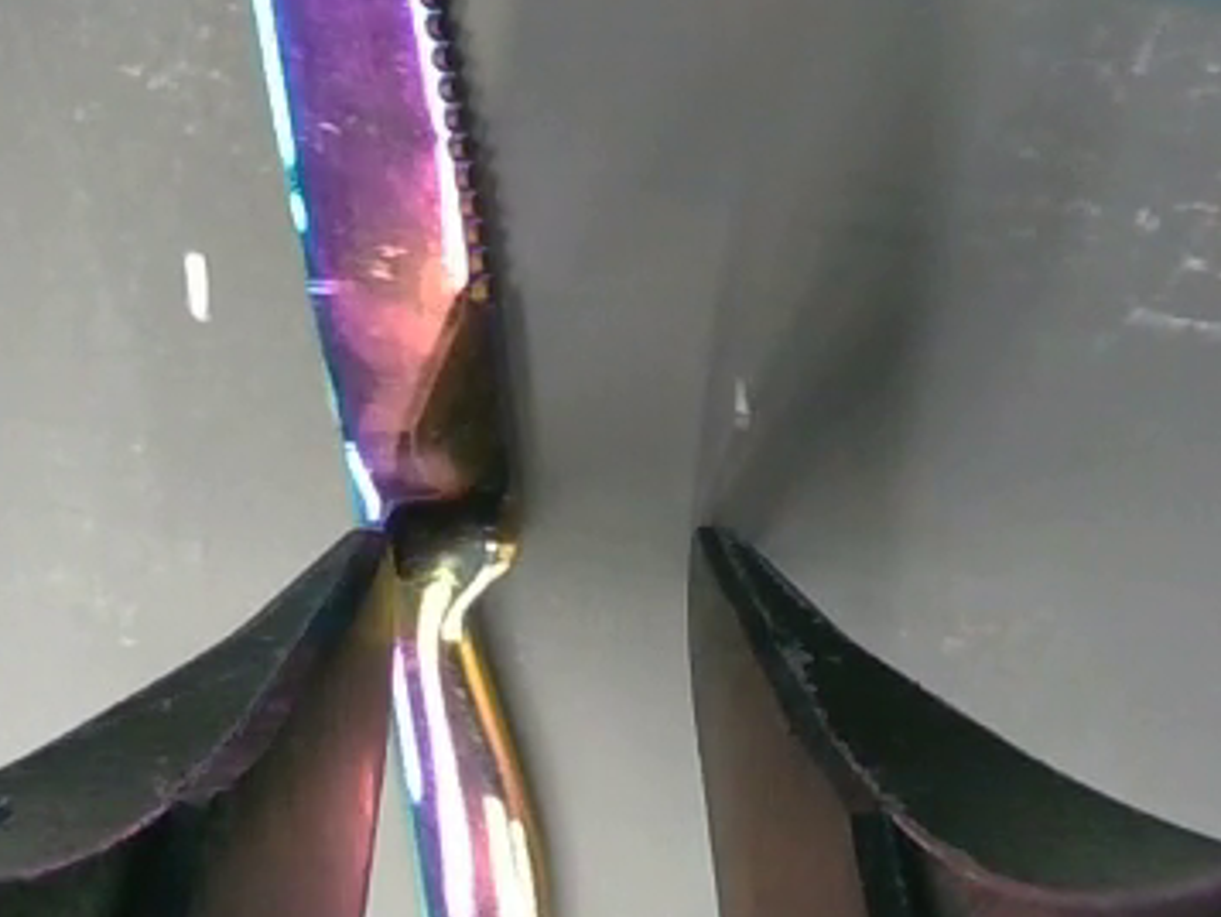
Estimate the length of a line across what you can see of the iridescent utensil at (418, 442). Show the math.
Real size ~ 1.9 cm
Edges: (346, 456), (504, 427)
Size in the image = sqrt((504 - 346)**2 + (456 - 427)**2) = 161 px
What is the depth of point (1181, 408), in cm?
13.2
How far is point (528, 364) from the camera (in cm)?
14.6
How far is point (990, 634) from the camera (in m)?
0.148
